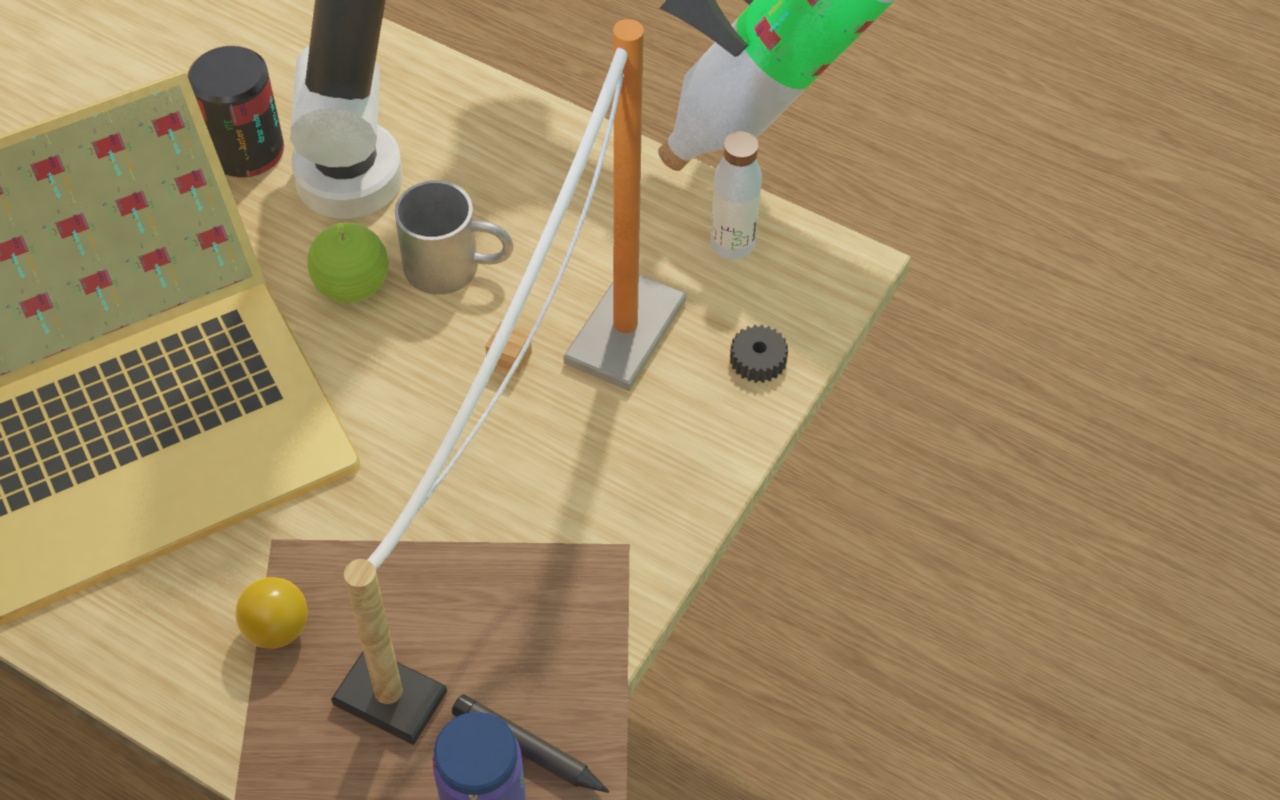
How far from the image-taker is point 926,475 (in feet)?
7.424

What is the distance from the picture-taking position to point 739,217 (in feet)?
5.330

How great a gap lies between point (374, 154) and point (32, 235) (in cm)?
32.2

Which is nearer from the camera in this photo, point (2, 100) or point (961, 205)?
point (2, 100)

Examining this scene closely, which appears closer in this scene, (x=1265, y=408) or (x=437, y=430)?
(x=437, y=430)

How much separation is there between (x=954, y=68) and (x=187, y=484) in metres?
1.542

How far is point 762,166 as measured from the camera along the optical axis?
255.3 cm

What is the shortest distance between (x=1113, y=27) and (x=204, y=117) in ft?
5.170

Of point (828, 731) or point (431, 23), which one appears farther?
point (431, 23)

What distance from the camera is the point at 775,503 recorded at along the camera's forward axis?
223.7 cm

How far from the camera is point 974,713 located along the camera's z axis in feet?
6.823

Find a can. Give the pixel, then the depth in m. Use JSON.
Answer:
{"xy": [238, 109], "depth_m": 1.645}

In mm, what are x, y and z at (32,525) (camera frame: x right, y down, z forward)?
(-507, 105, 1490)

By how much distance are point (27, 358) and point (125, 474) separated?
0.494 feet

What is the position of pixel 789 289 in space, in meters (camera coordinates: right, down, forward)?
(0.139, -0.102, 1.656)

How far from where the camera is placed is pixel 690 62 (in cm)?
266.7

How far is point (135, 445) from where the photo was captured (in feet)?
5.039

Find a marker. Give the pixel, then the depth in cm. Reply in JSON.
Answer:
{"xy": [538, 749], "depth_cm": 137.6}

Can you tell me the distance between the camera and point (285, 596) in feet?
4.623
